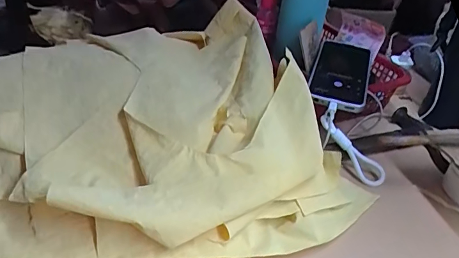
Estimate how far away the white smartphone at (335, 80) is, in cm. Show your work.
Edges: (352, 44), (337, 109)
Physical size parallel to the image plane ≈ 9.3 cm
Size in pixels = √((352 - 337)² + (109 - 44)²) = 67 px
Focal length ≈ 420 px
Depth = focal length × physical size / size in pixels = 420 × 9.3 / 67 = 58.3 cm
